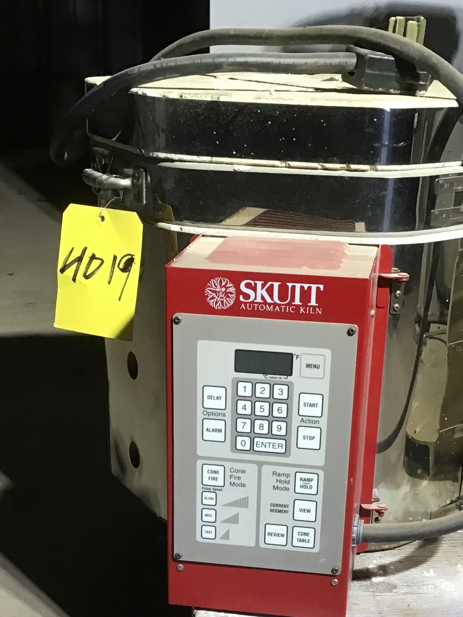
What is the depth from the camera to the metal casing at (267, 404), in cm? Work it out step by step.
Edge pixels: (280, 238), (250, 613)
True size across the line of sight ≈ 37.9 cm
Apparent size = √((280 − 250)² + (613 − 238)²) = 376 px
Focal length ≈ 750 px
Distance from the camera = focal length × true size / apparent size = 750 × 37.9 / 376 = 75.6 cm
